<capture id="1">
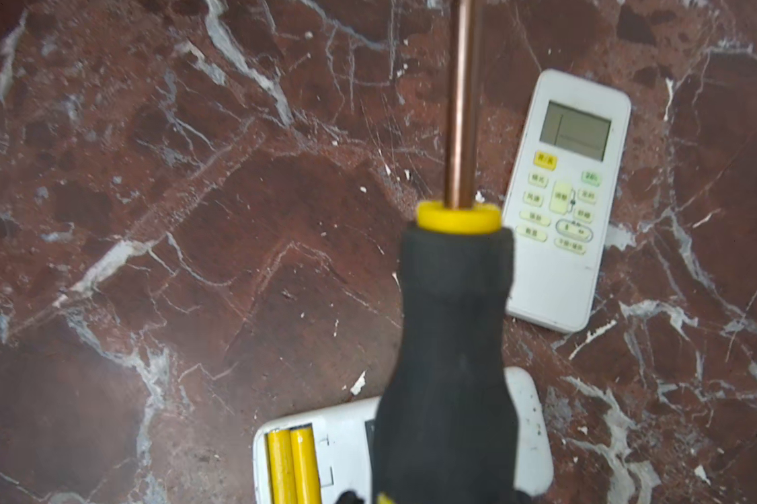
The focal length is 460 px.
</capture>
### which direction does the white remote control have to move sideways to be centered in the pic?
left

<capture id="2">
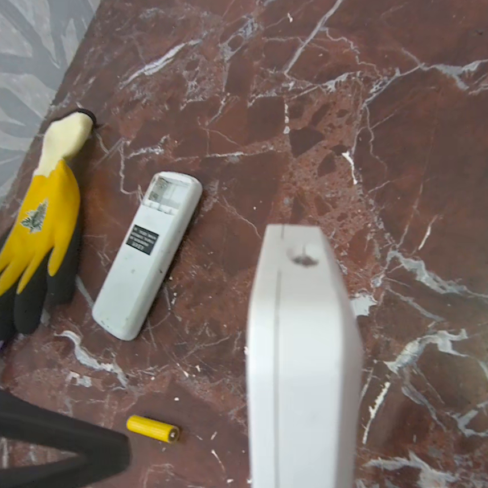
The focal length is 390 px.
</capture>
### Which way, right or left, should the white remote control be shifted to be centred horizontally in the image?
right

